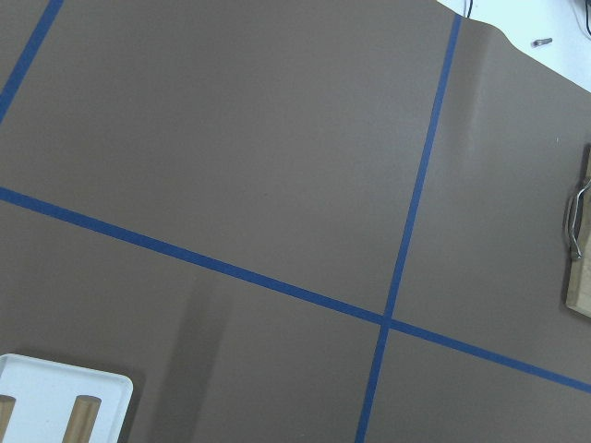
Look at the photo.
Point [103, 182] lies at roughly 374 mm from the camera.
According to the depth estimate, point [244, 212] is 412 mm from the camera.
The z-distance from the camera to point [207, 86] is 418 mm.
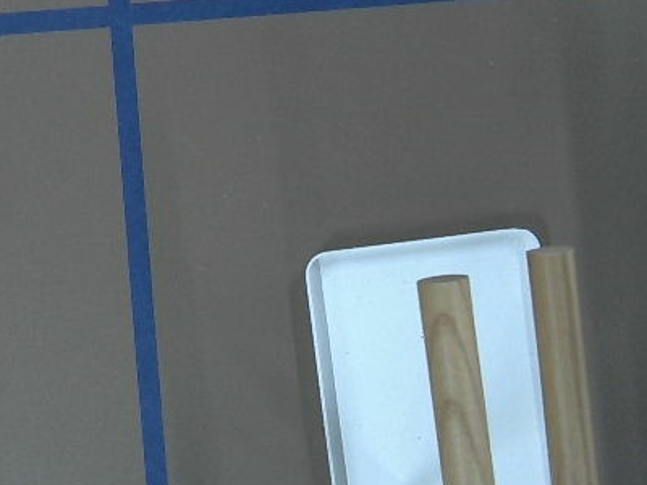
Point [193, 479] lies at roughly 348 mm from the camera.
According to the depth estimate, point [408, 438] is 351 mm from the camera.
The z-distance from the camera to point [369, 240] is 346 mm.
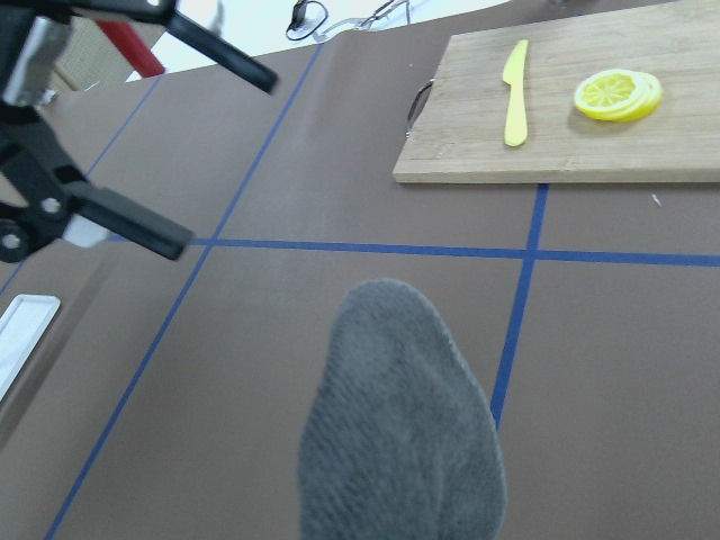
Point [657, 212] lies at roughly 433 mm from the camera.
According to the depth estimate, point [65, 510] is 518 mm from the camera.
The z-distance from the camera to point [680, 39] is 510 mm.
